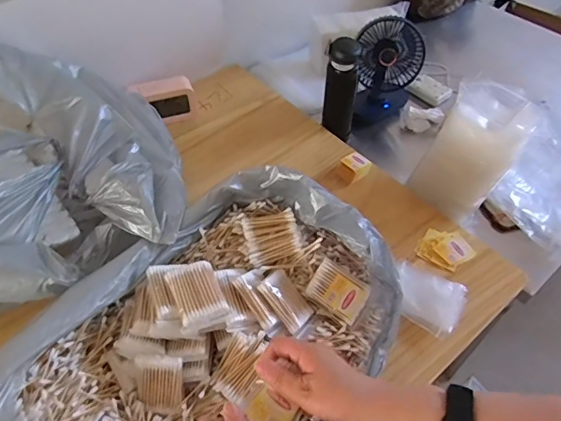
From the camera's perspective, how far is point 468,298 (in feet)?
2.251

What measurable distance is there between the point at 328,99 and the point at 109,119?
451mm

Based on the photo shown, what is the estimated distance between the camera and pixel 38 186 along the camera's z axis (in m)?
0.615

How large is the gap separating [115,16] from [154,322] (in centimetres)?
67.5

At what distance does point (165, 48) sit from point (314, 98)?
0.354m

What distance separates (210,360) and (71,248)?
28.3 centimetres

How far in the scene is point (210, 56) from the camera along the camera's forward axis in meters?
1.073

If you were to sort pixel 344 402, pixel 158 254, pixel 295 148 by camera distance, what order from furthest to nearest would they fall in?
pixel 295 148 → pixel 158 254 → pixel 344 402

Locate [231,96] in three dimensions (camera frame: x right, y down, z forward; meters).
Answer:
(-0.110, -0.255, 1.031)

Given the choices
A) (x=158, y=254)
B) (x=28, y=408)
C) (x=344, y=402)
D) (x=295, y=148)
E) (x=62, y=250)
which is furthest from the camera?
(x=295, y=148)

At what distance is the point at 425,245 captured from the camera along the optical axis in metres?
0.758

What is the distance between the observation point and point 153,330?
531mm

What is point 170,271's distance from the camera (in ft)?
1.861

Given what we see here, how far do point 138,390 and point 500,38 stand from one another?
1377 mm

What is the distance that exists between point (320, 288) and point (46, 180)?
399 mm

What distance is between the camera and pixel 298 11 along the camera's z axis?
3.507 ft

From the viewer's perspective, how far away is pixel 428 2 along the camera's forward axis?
52.70 inches

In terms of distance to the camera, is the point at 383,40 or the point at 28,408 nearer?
the point at 28,408

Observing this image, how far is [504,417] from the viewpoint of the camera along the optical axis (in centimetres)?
39.9

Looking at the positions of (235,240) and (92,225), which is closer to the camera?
(235,240)

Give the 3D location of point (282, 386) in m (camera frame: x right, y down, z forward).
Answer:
(0.002, 0.171, 0.445)

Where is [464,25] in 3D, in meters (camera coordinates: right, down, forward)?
(0.558, -0.560, 1.392)

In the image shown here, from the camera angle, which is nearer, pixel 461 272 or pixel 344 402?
pixel 344 402
